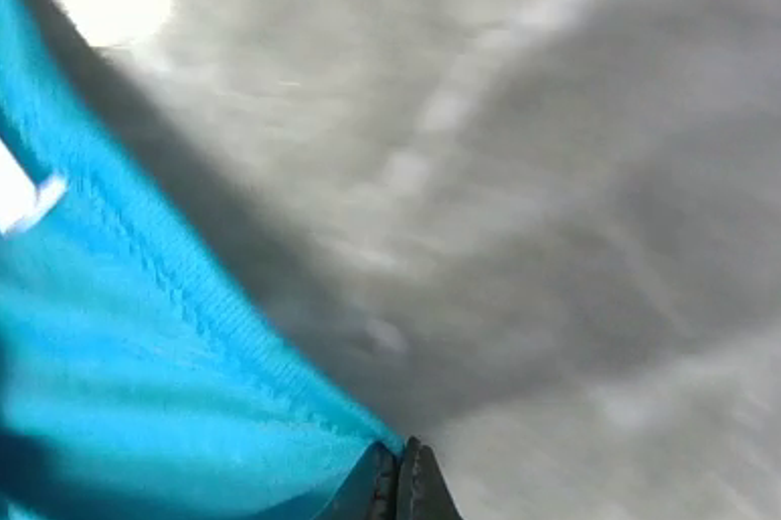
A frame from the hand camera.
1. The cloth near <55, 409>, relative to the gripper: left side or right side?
left
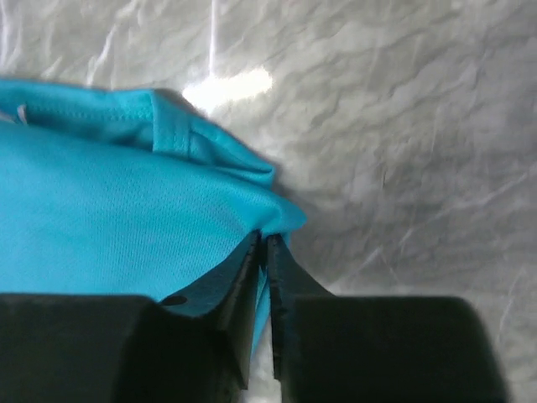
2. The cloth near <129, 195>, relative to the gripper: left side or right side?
left
